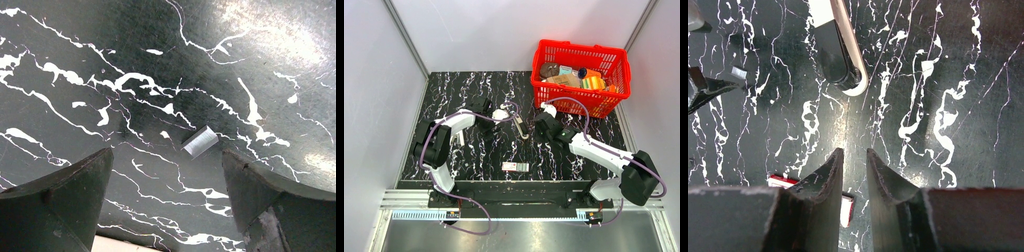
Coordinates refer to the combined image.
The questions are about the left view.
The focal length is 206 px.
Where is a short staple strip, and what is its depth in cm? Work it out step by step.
Pixel: (199, 142)
Edge pixels: (188, 151), (213, 131)
Size in the image = sqrt((213 - 188)^2 + (151 - 131)^2) = 32 px
Physical size ≈ 2.6 cm
Distance = focal length * physical size / size in the image = 206 * 2.6 / 32 = 16.7 cm
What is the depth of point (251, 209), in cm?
9.8
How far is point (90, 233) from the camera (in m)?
0.111
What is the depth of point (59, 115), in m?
0.158
